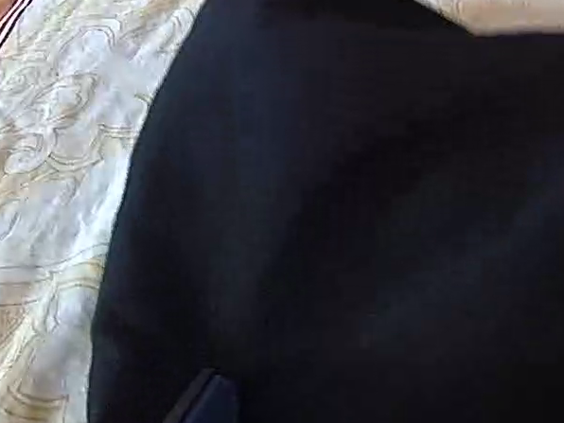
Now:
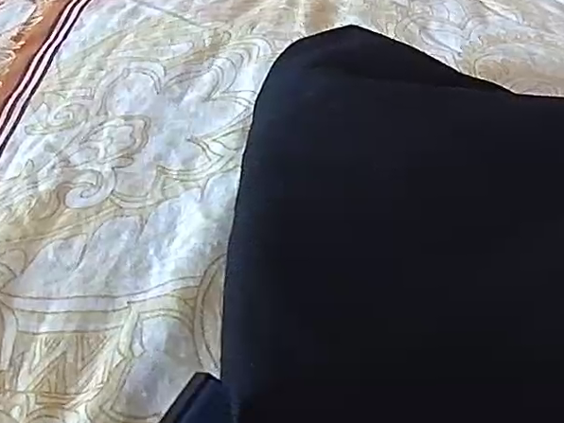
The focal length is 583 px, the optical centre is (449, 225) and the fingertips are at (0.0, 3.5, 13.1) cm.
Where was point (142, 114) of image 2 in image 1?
[92, 71]
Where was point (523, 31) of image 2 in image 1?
out of view
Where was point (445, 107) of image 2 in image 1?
[390, 44]
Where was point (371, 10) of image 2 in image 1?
out of view
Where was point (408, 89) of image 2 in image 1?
[346, 25]
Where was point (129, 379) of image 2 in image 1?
[38, 358]
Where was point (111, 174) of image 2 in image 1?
[52, 136]
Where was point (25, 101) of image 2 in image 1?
out of view
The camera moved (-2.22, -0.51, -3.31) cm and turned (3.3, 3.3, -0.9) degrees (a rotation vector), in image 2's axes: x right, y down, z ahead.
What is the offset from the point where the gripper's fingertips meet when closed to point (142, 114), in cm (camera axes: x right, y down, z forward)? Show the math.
Match in image 1: (92, 71)
Lens distortion: too large to triangulate
Depth: about 23.0 cm
Right of the camera: about -13.6 cm
Down from the camera: about -4.9 cm
From the fingertips = (right, down, depth) - fingertips = (-13.6, -4.9, 23.0) - (0.0, 3.5, 13.1) = (-13.6, -8.4, 9.9) cm
If I closed now, would that point be between the fingertips? no
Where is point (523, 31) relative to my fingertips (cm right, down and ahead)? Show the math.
Match in image 1: out of view, so can't triangulate
Depth: about 33.3 cm
Right of the camera: about 4.4 cm
Down from the camera: about -11.6 cm
From the fingertips = (right, down, depth) - fingertips = (4.4, -11.6, 33.3) - (0.0, 3.5, 13.1) = (4.4, -15.1, 20.2) cm
If I closed now, would that point be between the fingertips? no
